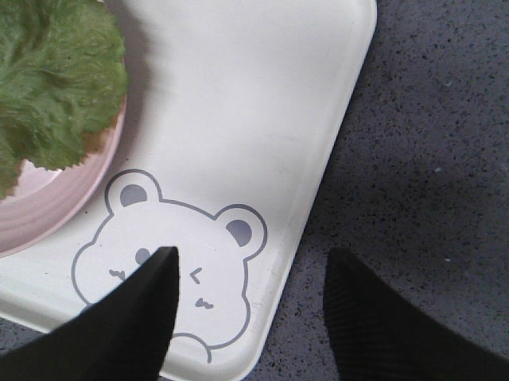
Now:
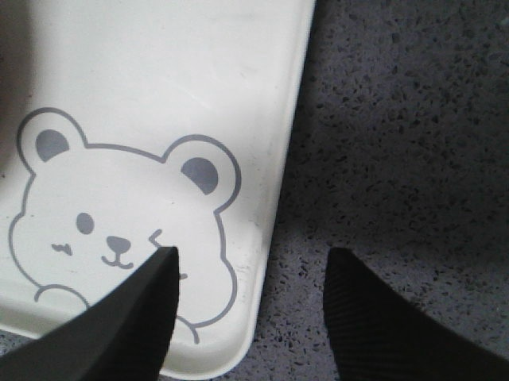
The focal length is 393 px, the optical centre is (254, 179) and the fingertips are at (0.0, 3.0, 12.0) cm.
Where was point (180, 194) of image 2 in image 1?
[221, 243]
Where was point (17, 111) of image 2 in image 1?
[114, 168]
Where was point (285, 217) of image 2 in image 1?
[293, 270]
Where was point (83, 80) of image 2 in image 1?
[170, 156]
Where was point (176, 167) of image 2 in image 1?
[222, 224]
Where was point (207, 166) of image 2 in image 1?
[245, 227]
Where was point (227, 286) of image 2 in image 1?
[242, 317]
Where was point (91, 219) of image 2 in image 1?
[148, 253]
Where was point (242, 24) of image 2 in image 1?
[285, 142]
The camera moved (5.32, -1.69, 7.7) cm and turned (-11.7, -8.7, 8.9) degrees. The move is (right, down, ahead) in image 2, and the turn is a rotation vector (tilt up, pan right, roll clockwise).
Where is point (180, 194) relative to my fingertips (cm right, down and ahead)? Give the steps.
In image 1: (221, 243)
Lens distortion: small
Corrected for the turn = (221, 243) rotated by (11.7, 8.7, -8.9) degrees = (285, 162)
Parallax in x = 285 - 180 = 105 px
Pixels from centre = 285 - 254 = 31 px
Depth = (focal length · move right - pixels from centre · move ahead) / parallax = (393 · 5.32 - 31 · 7.7) / 105 = (2090.76 - 238.7) / 105 = 1852.06 / 105 = 17.6 cm
Right of the camera = (x - centre x) · depth / focal length = (180 - 254) · 17.6 / 393 = -3.3 cm
Down from the camera = (y - centre y) · depth / focal length = (194 - 179) · 17.6 / 393 = 0.7 cm
Offset = (right, down, depth) - fingertips = (-3.3, 0.7, 17.6) - (0.0, 3.0, 12.0) = (-3.3, -2.3, 5.6) cm
Would closing now pinch that exact spot? no
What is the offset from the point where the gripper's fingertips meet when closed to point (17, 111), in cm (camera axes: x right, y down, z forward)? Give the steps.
In image 1: (114, 168)
Lens distortion: small
Corrected for the turn = (114, 168) rotated by (11.7, 8.7, -8.9) degrees = (170, 106)
Parallax in x = 170 - 17 = 153 px
Pixels from centre = 170 - 254 = -84 px
Depth = (focal length · move right - pixels from centre · move ahead) / parallax = (393 · 5.32 - (-84) · 7.7) / 153 = (2090.76 - (-646.8)) / 153 = 2737.56 / 153 = 17.9 cm
Right of the camera = (x - centre x) · depth / focal length = (17 - 254) · 17.9 / 393 = -10.8 cm
Down from the camera = (y - centre y) · depth / focal length = (111 - 179) · 17.9 / 393 = -3.1 cm
Offset = (right, down, depth) - fingertips = (-10.8, -3.1, 17.9) - (0.0, 3.0, 12.0) = (-10.8, -6.1, 5.9) cm
Would closing now pinch that exact spot? no
